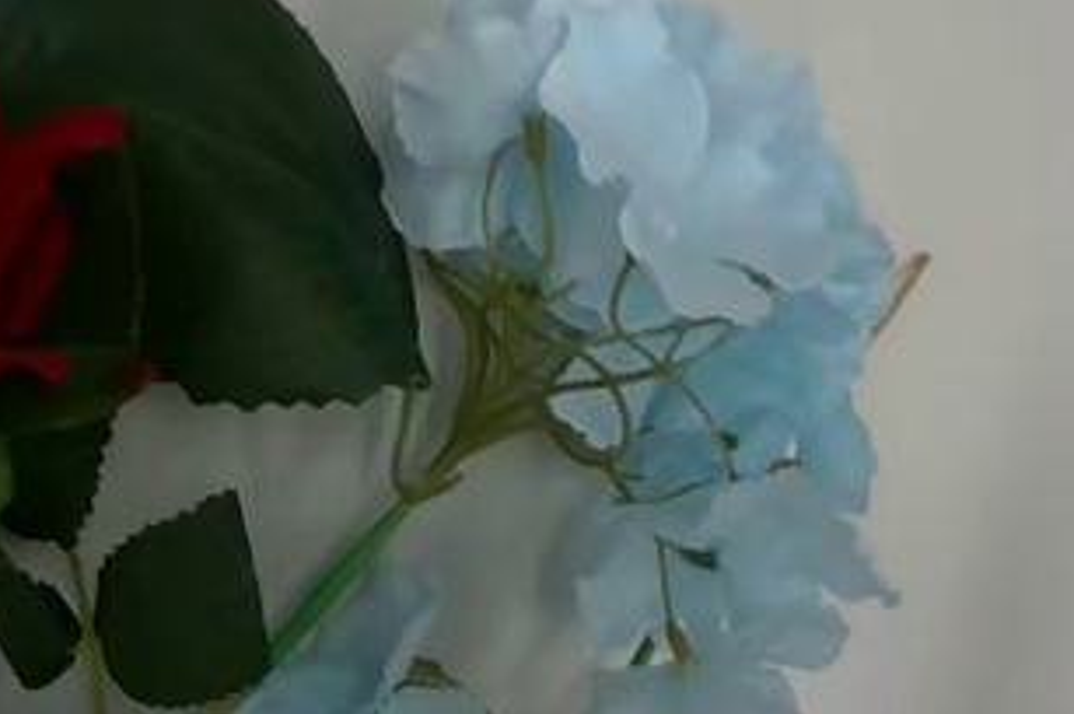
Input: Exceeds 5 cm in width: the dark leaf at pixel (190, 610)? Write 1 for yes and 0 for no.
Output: 0
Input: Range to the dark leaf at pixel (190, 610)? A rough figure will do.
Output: 24 cm
